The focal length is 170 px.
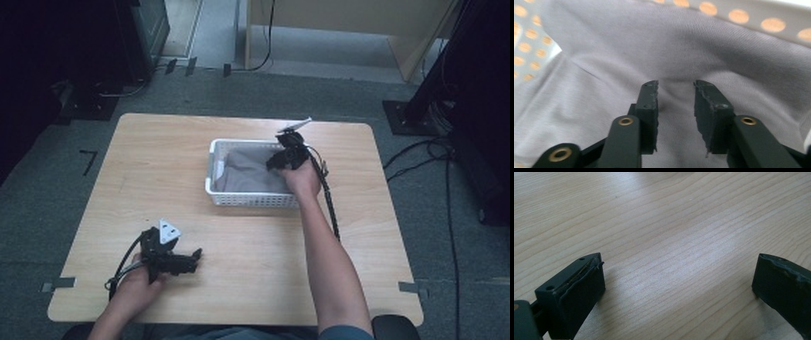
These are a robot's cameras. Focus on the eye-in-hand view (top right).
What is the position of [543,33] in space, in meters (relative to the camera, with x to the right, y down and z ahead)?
(-0.117, -0.050, 0.165)

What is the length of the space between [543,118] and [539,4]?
103mm

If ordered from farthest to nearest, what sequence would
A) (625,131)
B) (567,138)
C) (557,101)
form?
(557,101) > (567,138) > (625,131)

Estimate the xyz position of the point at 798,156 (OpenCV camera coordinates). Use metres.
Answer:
(0.051, 0.027, 0.063)

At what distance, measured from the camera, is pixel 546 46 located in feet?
0.567

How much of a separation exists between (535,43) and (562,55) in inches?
1.20

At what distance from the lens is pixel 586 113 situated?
131mm

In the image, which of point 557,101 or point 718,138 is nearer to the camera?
point 718,138

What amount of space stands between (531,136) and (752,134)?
0.157 metres

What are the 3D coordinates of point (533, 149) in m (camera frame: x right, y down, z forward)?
(-0.097, 0.049, 0.126)

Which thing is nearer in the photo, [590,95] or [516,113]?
[590,95]

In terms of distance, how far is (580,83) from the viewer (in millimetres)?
141

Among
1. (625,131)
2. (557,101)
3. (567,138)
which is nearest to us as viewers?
(625,131)

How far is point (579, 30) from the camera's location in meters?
0.132

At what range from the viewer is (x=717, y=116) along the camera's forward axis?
72 mm

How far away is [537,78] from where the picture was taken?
0.162m

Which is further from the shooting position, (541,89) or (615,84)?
(541,89)

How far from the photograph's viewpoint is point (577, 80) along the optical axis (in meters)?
0.143

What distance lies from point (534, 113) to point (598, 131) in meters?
0.073

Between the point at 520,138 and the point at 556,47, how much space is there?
0.304ft

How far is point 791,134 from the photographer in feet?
0.278

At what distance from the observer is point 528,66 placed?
0.543 feet

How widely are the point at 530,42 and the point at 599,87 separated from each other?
0.090 meters
